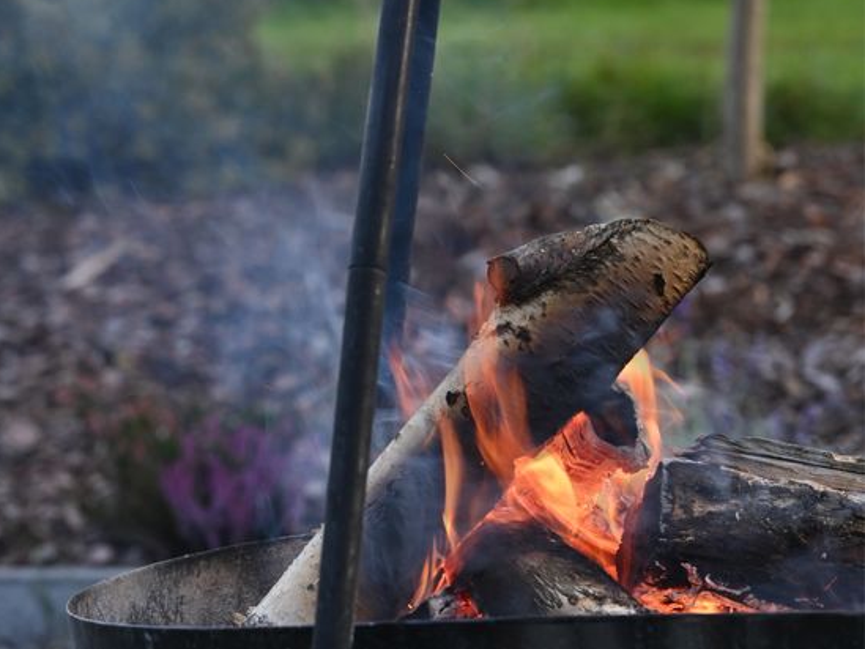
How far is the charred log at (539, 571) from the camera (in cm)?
231.6
